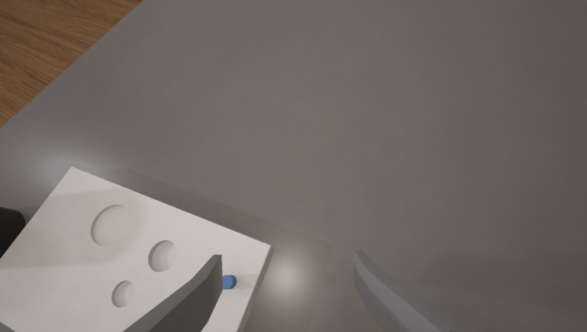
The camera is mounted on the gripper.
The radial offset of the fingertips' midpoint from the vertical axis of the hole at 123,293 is 12.3 cm.
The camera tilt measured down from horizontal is 65°.
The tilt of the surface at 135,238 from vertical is 90°.
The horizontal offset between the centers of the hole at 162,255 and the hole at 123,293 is 3.5 cm.
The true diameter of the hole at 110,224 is 3.3 cm.
